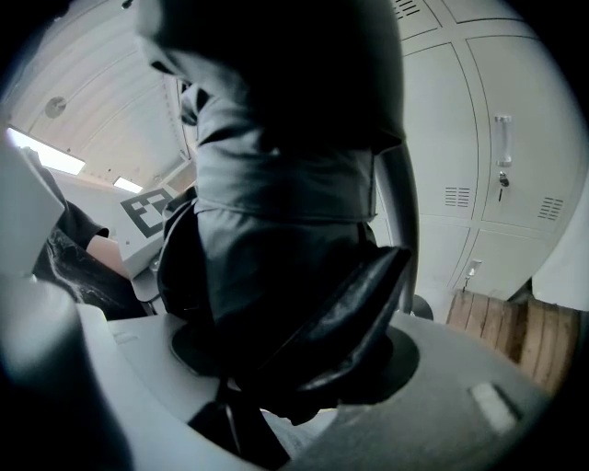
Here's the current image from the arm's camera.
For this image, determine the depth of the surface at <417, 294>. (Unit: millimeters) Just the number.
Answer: 554
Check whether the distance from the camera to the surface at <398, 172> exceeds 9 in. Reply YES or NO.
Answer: NO
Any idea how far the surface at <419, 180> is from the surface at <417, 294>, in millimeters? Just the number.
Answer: 620
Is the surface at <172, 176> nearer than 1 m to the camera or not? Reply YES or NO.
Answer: NO
